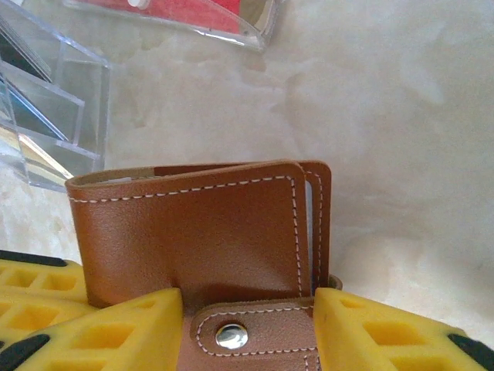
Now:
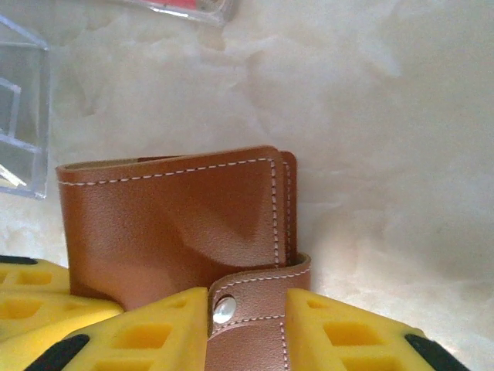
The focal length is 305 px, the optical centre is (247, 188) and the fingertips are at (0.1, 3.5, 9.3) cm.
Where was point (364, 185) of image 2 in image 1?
[400, 212]
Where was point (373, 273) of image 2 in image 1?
[406, 304]
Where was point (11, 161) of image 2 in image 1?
[74, 166]
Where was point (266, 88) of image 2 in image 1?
[304, 109]
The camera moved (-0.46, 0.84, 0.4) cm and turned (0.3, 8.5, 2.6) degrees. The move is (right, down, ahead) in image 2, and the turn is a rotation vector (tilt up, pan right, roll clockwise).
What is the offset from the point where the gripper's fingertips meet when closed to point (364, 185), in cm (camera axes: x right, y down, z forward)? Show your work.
In image 1: (400, 212)
Lens distortion: small
Corrected for the turn = (400, 212) rotated by (-0.3, -8.5, -2.6) degrees = (348, 207)
Parallax in y = 207 - 185 = 22 px
Pixels from centre = 207 - 188 = 19 px
Depth = (focal length * move down - pixels from centre * move ahead) / parallax = (305 * 0.84 - 19 * 0.4) / 22 = (256.2 - 7.6) / 22 = 248.6 / 22 = 11.3 cm
Right of the camera = (x - centre x) * depth / focal length = (364 - 247) * 11.3 / 305 = 4.3 cm
Down from the camera = (y - centre y) * depth / focal length = (185 - 188) * 11.3 / 305 = -0.1 cm
Offset = (right, down, depth) - fingertips = (4.3, -0.1, 11.3) - (0.1, 3.5, 9.3) = (4.2, -3.6, 2.0) cm
Between the fingers? no
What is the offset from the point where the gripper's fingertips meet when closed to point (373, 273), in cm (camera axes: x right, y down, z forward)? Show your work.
In image 1: (406, 304)
Lens distortion: small
Corrected for the turn = (406, 304) rotated by (-0.3, -8.5, -2.6) degrees = (357, 293)
Parallax in y = 293 - 273 = 20 px
Pixels from centre = 293 - 188 = 105 px
Depth = (focal length * move down - pixels from centre * move ahead) / parallax = (305 * 0.84 - 105 * 0.4) / 20 = (256.2 - 42) / 20 = 214.2 / 20 = 10.7 cm
Right of the camera = (x - centre x) * depth / focal length = (373 - 247) * 10.7 / 305 = 4.4 cm
Down from the camera = (y - centre y) * depth / focal length = (273 - 188) * 10.7 / 305 = 3.0 cm
Offset = (right, down, depth) - fingertips = (4.4, 3.0, 10.7) - (0.1, 3.5, 9.3) = (4.3, -0.5, 1.4) cm
Between the fingers? maybe
